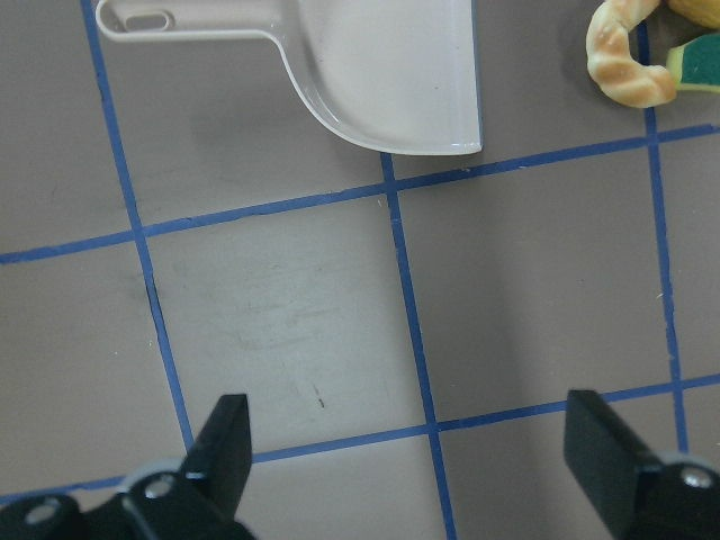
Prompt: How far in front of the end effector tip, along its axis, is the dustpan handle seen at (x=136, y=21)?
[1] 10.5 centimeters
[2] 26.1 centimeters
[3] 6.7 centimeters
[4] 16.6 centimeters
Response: [2]

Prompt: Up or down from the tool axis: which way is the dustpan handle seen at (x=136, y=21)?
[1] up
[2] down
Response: [1]

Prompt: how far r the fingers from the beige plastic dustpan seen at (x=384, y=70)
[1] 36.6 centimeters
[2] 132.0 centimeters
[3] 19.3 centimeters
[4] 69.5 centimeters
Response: [1]

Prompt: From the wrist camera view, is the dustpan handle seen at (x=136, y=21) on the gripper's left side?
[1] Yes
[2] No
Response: [1]

